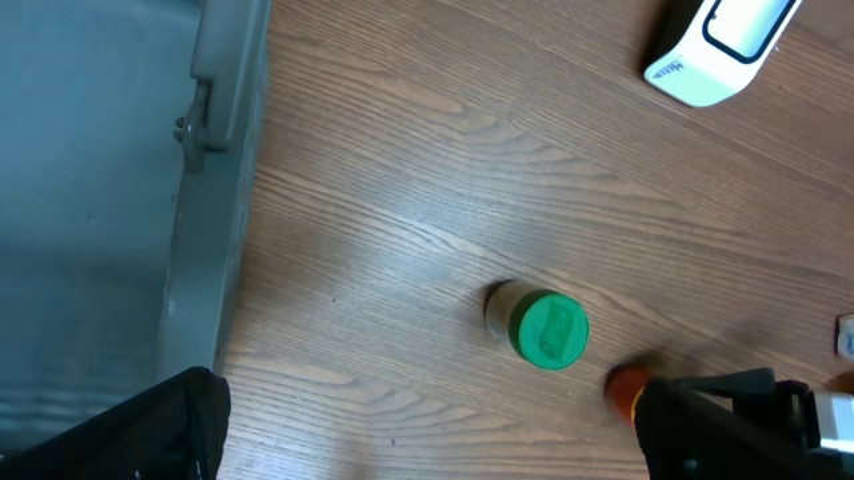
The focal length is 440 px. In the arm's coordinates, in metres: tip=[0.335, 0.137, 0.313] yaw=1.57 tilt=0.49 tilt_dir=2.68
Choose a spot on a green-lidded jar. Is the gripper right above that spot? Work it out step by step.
Green-lidded jar: at (535, 318)
Spot straight below the gripper: (349, 267)
Offset right in the image ≈ 0.148 m
Offset up in the image ≈ -0.036 m
Image right, in the arm's axes = (cos(yaw), sin(yaw)) = (cos(1.57), sin(1.57)) = (0.001, 1.000)
Image up, in the arm's axes = (-sin(yaw), cos(yaw)) = (-1.000, 0.001)
Move = offset right × image right + offset up × image up = 0.148 × (0.001, 1.000) + (-0.036) × (-1.000, 0.001) = (0.036, 0.148) m
Target = tip + move = (0.335, 0.137) + (0.036, 0.148) = (0.371, 0.285) m
Length of the move = √(0.036² + 0.148²) = 0.152 m
Lined up (within 0.02 m)? 0.152 ≥ 0.02, so no
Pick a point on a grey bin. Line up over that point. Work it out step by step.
Grey bin: at (126, 199)
Spot straight below the gripper: (349, 267)
Offset right in the image ≈ -0.186 m
Offset up in the image ≈ 0.059 m
Image right, in the arm's axes = (cos(yaw), sin(yaw)) = (cos(1.57), sin(1.57)) = (0.001, 1.000)
Image up, in the arm's axes = (-sin(yaw), cos(yaw)) = (-1.000, 0.001)
Move = offset right × image right + offset up × image up = -0.186 × (0.001, 1.000) + 0.059 × (-1.000, 0.001) = (-0.059, -0.186) m
Target = tip + move = (0.335, 0.137) + (-0.059, -0.186) = (0.276, -0.049) m
Length of the move = √((-0.059)² + (-0.186)²) = 0.195 m
Lined up already (within 0.02 m)? 0.195 ≥ 0.02, so no
